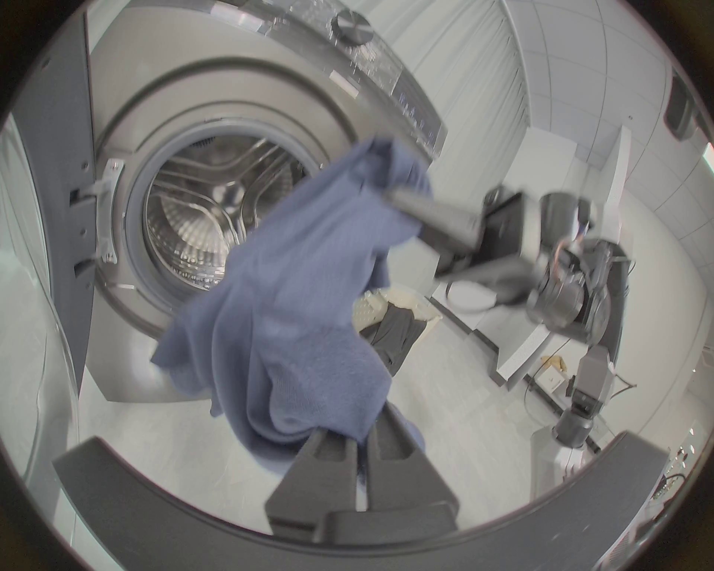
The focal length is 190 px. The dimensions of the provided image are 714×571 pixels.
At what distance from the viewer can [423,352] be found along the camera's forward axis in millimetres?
1255

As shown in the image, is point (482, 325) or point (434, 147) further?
point (482, 325)

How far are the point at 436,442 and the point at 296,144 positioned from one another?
102.7 cm

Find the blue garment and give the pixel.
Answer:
(298, 320)

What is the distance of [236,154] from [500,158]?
2466 mm

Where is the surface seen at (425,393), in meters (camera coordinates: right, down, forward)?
(0.362, 0.571, 0.890)

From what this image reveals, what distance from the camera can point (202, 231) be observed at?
1.408 ft

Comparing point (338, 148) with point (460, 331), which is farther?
point (460, 331)

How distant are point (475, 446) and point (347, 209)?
45.92 inches

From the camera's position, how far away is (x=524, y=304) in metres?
0.128

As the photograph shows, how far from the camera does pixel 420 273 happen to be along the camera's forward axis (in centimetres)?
199.0

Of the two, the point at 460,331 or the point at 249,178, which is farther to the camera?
the point at 460,331

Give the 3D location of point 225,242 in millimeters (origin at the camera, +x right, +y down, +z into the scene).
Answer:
(-379, -121, 491)

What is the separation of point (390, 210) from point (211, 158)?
1.633ft

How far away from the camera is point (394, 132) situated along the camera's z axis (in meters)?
0.274

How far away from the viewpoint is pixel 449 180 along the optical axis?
128.5 centimetres

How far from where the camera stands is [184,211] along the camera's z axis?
37.6 centimetres

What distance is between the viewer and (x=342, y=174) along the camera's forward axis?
0.127m
